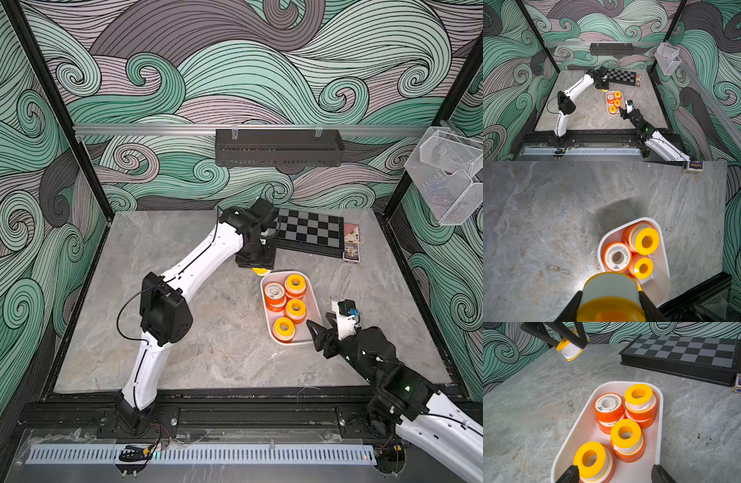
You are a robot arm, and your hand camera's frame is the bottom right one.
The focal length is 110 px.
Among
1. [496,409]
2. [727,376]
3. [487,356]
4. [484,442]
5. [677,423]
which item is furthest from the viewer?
[487,356]

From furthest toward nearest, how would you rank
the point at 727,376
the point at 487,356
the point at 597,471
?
the point at 487,356, the point at 727,376, the point at 597,471

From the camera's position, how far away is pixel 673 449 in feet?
0.735

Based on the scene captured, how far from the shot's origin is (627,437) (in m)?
0.236

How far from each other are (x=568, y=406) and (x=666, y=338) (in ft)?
1.447

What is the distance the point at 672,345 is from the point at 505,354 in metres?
0.807

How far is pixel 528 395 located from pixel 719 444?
1.951 ft

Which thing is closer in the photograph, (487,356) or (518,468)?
(518,468)

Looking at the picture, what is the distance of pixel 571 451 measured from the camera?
0.695 feet

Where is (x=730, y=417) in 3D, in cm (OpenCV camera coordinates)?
(25.7, 3.1, 24.5)

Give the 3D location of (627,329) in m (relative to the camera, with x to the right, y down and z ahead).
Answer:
(0.074, -0.334, 0.575)

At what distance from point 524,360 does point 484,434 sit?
18.91 inches

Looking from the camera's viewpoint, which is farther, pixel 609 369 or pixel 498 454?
pixel 609 369

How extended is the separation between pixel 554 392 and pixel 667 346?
0.442 m

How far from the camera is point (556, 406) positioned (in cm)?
37.9

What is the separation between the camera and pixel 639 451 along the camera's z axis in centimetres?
20.7

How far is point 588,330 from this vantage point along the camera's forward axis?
2.146ft

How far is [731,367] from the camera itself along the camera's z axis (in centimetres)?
28.8

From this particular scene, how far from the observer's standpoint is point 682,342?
0.416 m

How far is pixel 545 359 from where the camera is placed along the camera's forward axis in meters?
0.669

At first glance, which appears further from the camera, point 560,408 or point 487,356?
point 487,356

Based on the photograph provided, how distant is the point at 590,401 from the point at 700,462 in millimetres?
242

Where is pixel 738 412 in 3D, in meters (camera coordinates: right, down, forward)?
(0.278, 0.021, 0.249)
